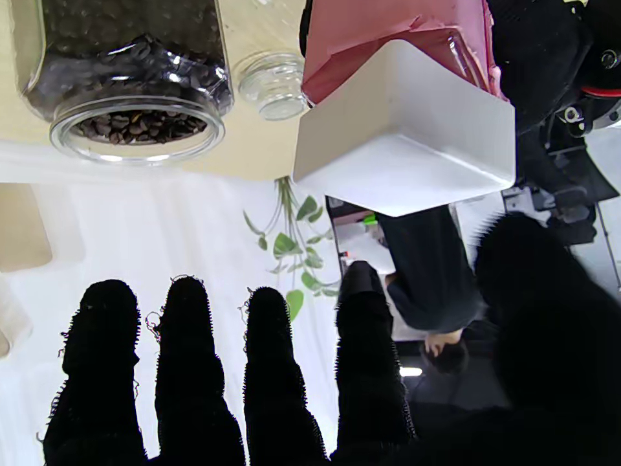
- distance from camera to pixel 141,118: 219 millimeters
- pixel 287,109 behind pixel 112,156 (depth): 201 millimeters
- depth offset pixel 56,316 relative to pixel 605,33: 231 millimeters
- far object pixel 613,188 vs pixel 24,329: Pixel 613,188
